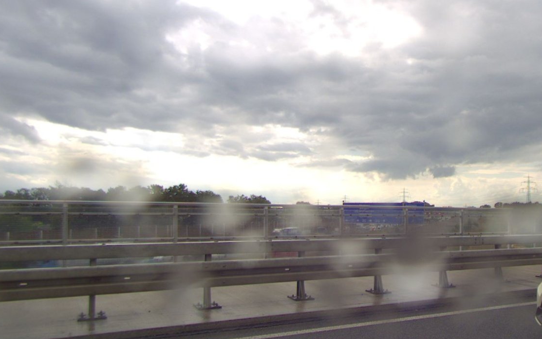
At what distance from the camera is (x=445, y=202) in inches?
469

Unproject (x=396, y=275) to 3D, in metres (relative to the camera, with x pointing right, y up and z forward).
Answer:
(2.27, -1.83, 8.32)

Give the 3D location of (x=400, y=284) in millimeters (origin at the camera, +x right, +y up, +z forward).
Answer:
(2113, -1795, 7544)

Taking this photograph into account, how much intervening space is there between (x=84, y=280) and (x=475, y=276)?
6.41 meters

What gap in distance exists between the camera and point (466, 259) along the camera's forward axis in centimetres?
759

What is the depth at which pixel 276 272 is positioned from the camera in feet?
21.1

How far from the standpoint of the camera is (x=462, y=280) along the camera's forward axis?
7670mm

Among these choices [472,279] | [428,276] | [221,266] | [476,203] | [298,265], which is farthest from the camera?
[476,203]

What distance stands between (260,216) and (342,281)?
2798mm

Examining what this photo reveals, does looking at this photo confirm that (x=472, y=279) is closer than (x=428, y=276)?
Yes

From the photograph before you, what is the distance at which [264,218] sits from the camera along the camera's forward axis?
10.1 metres

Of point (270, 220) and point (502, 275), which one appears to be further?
point (270, 220)

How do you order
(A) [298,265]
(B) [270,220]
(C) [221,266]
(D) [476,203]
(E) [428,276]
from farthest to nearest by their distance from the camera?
(D) [476,203], (B) [270,220], (E) [428,276], (A) [298,265], (C) [221,266]

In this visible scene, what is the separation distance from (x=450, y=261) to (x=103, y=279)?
512 centimetres

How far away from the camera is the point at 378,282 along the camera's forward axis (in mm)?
7336

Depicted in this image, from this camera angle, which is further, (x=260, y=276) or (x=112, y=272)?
(x=260, y=276)

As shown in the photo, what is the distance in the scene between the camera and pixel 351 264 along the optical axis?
6853 millimetres

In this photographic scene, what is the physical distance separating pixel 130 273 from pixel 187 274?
641 millimetres

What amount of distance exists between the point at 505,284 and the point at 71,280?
249 inches

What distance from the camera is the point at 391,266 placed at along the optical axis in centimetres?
706

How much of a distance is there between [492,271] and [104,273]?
6.54m

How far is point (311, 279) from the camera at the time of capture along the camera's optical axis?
26.2 feet

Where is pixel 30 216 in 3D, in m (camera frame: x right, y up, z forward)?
(-3.90, -0.77, 8.66)
